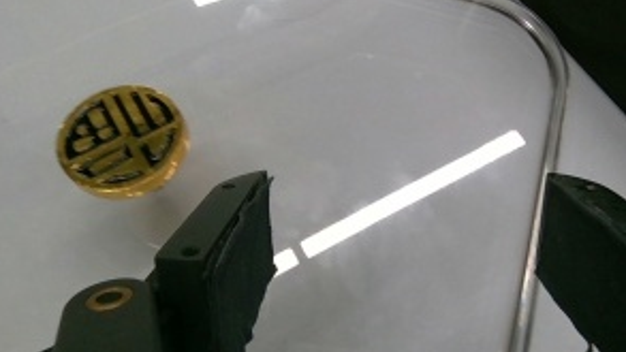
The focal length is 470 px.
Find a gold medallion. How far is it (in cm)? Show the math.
Position in the image: (124, 137)
Opposite edges: (56, 151), (187, 132)
Apparent size = sqrt((187 - 56)**2 + (151 - 132)**2) = 132 px
Physical size ~ 3.4 cm
Depth = focal length * physical size / apparent size = 470 * 3.4 / 132 = 12.1 cm
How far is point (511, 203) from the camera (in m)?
0.164
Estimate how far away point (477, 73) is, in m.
0.187
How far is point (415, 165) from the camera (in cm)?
16.8
